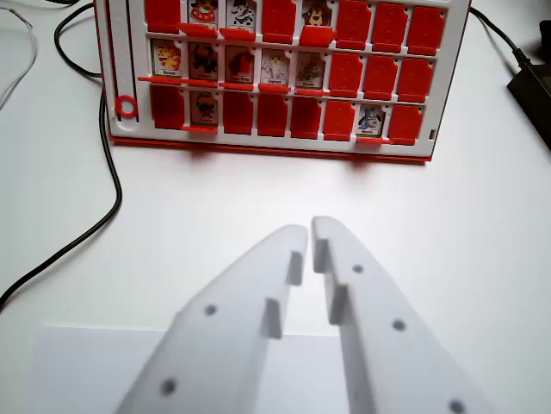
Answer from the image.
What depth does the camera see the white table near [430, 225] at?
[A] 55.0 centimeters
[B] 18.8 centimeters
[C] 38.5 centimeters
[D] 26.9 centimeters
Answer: [D] 26.9 centimeters
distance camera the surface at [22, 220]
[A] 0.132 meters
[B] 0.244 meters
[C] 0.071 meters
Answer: [B] 0.244 meters
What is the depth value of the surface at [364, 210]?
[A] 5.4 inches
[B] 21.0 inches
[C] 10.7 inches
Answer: [C] 10.7 inches
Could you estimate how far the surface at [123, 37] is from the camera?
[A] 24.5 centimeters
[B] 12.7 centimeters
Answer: [A] 24.5 centimeters
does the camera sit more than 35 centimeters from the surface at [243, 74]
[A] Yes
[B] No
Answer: [B] No
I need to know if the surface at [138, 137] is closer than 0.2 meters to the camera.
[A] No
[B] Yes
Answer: [A] No
